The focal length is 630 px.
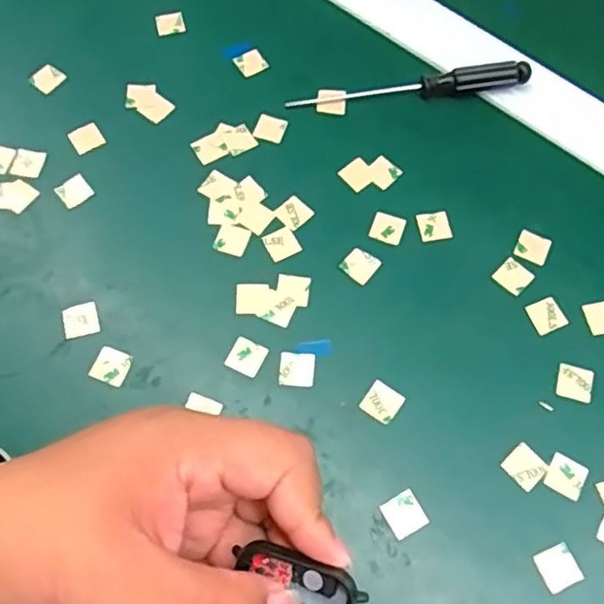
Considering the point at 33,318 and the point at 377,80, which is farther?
the point at 377,80

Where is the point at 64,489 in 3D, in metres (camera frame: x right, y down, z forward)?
(-0.073, 0.058, 0.193)

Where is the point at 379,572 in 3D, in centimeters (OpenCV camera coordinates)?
(3.1, 11.0, 25.4)

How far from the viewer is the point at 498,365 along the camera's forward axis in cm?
29.0

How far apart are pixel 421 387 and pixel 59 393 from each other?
16.3 centimetres

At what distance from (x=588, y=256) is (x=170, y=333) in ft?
0.683

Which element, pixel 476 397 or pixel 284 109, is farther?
pixel 284 109

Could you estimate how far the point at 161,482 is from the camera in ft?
0.647

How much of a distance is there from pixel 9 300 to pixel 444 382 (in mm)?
208

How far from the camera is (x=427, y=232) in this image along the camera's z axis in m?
0.315

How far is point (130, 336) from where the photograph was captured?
29.2 cm

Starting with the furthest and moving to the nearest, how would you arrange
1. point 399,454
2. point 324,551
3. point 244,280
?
point 244,280 → point 399,454 → point 324,551

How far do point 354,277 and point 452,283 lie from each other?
0.048 meters

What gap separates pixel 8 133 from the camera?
33.6 centimetres

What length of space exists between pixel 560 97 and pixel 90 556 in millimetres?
321

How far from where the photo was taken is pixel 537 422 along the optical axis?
27.8 centimetres

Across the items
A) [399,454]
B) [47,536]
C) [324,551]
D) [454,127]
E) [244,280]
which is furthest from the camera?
[454,127]

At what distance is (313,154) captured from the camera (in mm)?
333

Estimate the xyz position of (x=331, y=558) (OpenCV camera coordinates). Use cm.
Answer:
(1.0, 8.6, 21.0)

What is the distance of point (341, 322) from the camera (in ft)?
0.974

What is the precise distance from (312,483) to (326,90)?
0.738 feet

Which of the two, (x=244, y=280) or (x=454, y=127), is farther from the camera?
(x=454, y=127)

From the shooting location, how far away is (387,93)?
13.57 inches
